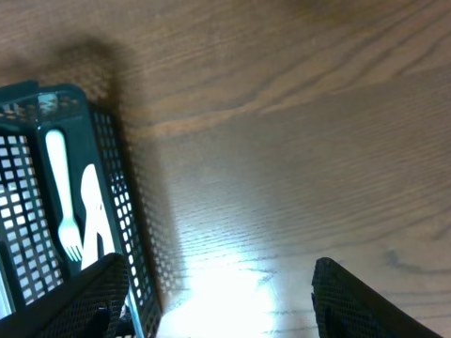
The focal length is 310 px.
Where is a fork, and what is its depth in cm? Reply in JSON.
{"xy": [69, 235], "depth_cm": 35.5}
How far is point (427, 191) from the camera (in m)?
0.32
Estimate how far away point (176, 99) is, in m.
0.34
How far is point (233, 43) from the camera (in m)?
0.33
